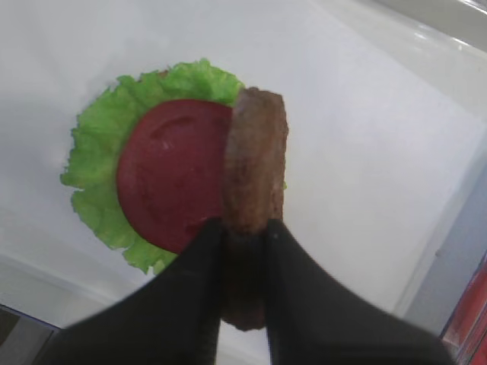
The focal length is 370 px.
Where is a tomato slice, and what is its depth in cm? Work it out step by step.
Location: (170, 170)
Opposite edges: (162, 248), (178, 100)
Span in pixels = √((178 - 162)² + (248 - 100)²) = 149 px
Physical span ≈ 8.0 cm
Distance = focal length × physical span / span in pixels = 370 × 8.0 / 149 = 19.9 cm
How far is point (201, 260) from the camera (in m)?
0.088
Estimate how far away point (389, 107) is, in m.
0.221
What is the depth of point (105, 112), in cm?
19.5
